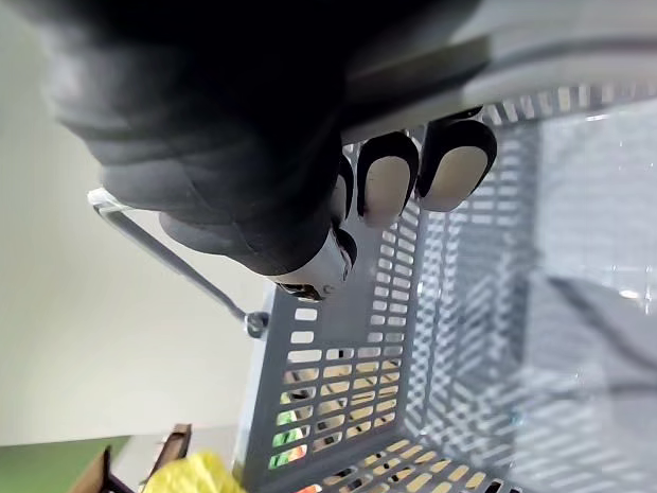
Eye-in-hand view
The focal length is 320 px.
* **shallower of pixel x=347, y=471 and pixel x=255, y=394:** pixel x=255, y=394
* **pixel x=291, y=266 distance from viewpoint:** 4 inches
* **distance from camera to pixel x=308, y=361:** 9 inches
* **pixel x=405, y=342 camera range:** 12 inches
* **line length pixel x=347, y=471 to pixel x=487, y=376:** 6 inches
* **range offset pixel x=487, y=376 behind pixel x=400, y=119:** 8 inches
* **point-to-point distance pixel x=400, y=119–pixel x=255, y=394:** 7 inches
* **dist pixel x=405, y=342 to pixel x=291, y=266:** 10 inches
